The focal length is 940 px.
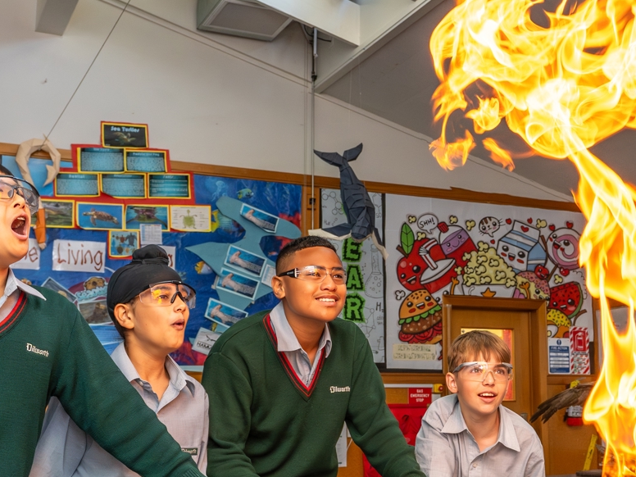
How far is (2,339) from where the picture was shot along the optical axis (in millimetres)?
2279

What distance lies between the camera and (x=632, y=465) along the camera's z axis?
2.15 m

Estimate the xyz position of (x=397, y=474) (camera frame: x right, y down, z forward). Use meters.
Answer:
(0.26, 0.77, 3.04)

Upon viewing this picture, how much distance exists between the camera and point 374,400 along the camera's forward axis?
3.26m

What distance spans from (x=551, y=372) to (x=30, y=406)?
22.0ft

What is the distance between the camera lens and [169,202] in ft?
24.6

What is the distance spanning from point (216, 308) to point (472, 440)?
166 inches

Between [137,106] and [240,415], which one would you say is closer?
[240,415]

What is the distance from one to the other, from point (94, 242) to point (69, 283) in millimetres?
365

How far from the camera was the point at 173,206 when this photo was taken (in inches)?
295

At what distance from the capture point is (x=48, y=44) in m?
7.51

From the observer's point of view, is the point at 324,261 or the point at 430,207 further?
the point at 430,207

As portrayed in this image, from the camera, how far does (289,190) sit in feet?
25.8

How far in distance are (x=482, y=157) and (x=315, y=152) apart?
1.63 meters

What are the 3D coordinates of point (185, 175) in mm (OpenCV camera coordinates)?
(-1015, -487, 7592)

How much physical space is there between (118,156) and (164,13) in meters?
1.30

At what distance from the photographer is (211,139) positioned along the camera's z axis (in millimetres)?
7799

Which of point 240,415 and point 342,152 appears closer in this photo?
point 240,415

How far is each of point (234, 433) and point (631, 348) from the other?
134 cm

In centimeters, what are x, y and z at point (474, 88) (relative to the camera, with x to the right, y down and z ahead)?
(131, -125, 782)

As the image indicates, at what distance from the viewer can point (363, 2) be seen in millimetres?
7569
